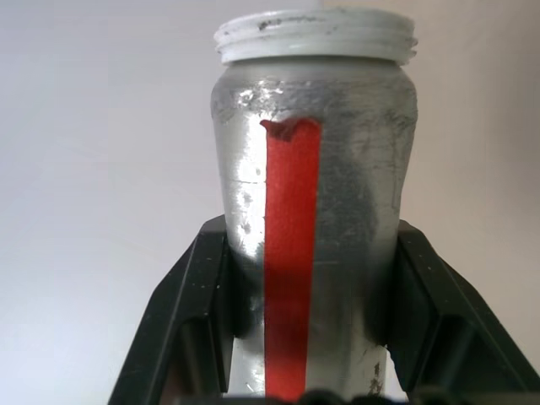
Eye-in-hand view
- How far away does the uncapped jar at (314, 220) sit from the point where this was shot? [mm] Tell me briefly.
- It's 61 mm away.
- How far into the scene is the point at (331, 17), counting from the camera? [mm] Tell me briefly.
- Roughly 56 mm from the viewpoint.
- Along the viewing direction, how far away is the point at (396, 177)? [mm] Tell me briefly.
- I'd estimate 65 mm.
- What depth does the camera see the point at (245, 174) at? [mm] Tell me briefly.
- The depth is 63 mm.
- Estimate depth: the point at (404, 265). [mm] Tell me briefly.
- That's 70 mm.
- Compute the norm of the vector from the uncapped jar at (314, 220) to the point at (396, 177). [mm] Tell me briefly.
- Looks like 19 mm.
- If I'm looking through this camera, how far away is the point at (202, 296)? [mm] Tell me briefly.
- That's 60 mm.
